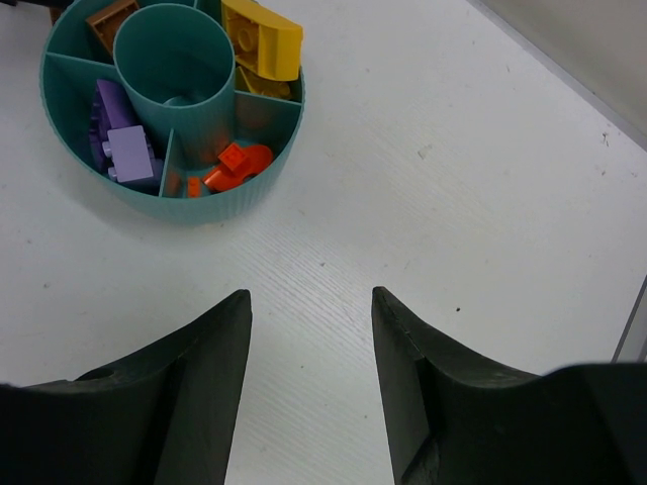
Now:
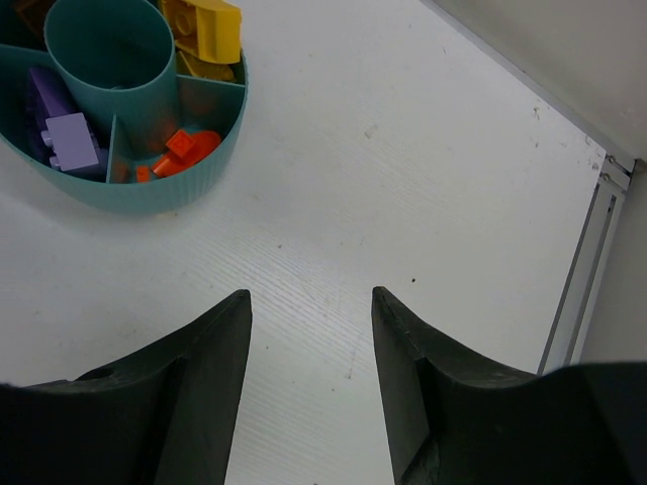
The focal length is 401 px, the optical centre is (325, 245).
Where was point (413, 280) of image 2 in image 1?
[458, 309]
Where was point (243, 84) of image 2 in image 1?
[299, 102]
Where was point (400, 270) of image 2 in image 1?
[445, 297]
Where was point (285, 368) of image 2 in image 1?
[319, 389]
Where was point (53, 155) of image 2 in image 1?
[111, 165]
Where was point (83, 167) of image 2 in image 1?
[138, 179]
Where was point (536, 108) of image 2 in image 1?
[605, 134]
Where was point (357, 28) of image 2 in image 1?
[417, 44]
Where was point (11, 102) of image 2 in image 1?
[78, 111]
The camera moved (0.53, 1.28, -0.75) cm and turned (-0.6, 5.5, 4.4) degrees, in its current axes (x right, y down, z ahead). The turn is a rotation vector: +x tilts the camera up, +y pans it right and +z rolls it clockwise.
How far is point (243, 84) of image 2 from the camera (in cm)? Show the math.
In image 1: (299, 102)
Lens distortion: small
With the camera's turn undone = (299, 102) rotated by (0.6, -5.5, -4.4) degrees = (249, 99)
Parallax in y = 99 - 84 = 15 px
Pixels from centre = 99 - 245 = -146 px
Depth = (focal length × move down - pixels from centre × move ahead) / parallax = (401 × 1.28 - (-146) × (-0.75)) / 15 = (513.28 - 109.5) / 15 = 403.78 / 15 = 26.9 cm
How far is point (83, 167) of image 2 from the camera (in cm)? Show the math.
In image 1: (138, 179)
Lens distortion: small
With the camera's turn undone = (138, 179) rotated by (0.6, -5.5, -4.4) degrees = (83, 188)
Parallax in y = 188 - 167 = 21 px
Pixels from centre = 188 - 245 = -57 px
Depth = (focal length × move down - pixels from centre × move ahead) / parallax = (401 × 1.28 - (-57) × (-0.75)) / 21 = (513.28 - 42.75) / 21 = 470.53 / 21 = 22.4 cm
